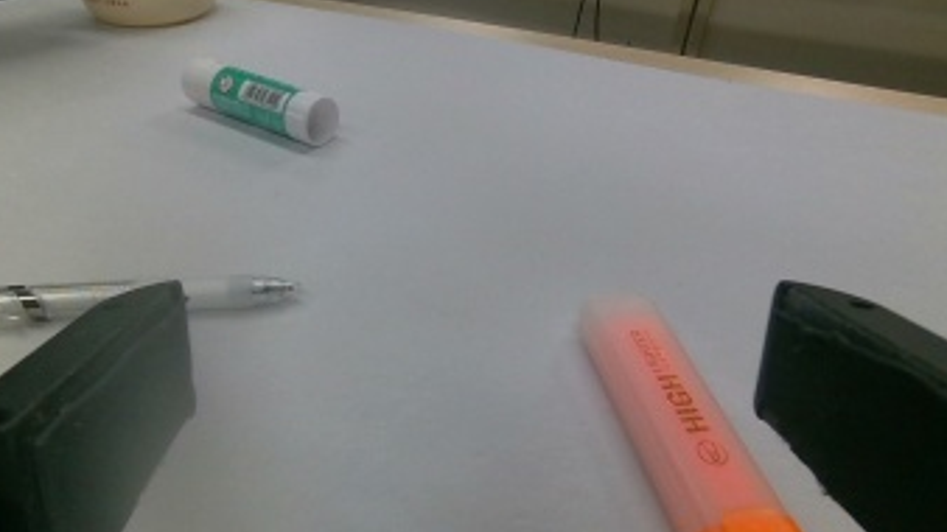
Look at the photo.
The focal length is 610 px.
The glue stick is roughly 2.6 cm across.
The image puts the highlighter at a depth of 15.3 cm.
